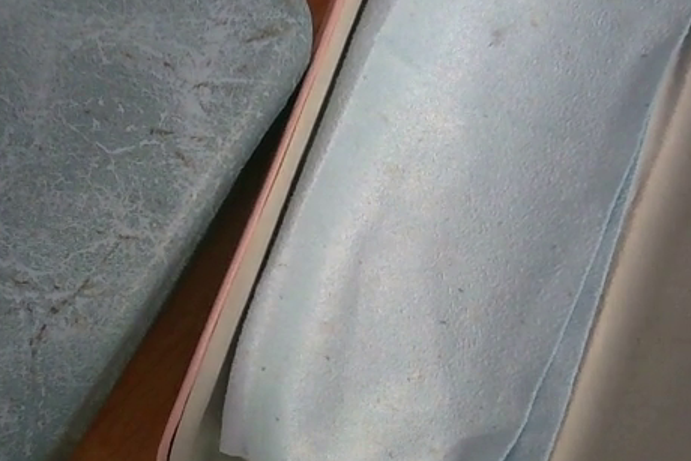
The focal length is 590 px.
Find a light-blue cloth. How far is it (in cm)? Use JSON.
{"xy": [424, 307], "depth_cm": 11.9}
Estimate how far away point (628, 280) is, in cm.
12.0
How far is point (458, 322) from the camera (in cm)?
11.9
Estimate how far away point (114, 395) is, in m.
0.129
